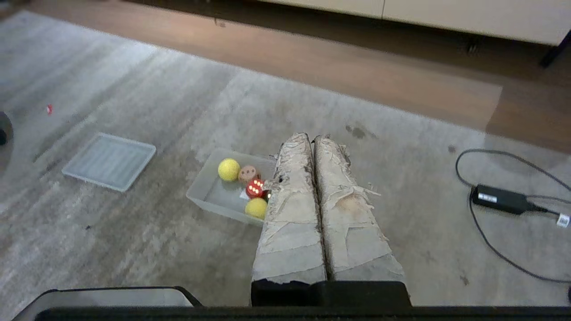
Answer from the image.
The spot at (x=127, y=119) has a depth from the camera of 42.6 inches.
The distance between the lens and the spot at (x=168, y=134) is 39.8 inches.
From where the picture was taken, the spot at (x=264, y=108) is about 41.0 inches away.
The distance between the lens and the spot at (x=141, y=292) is 18.1 inches.
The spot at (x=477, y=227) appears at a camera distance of 28.4 inches.
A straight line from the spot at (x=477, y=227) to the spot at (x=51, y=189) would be 49.5 inches long.
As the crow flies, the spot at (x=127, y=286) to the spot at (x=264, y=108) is 26.8 inches.
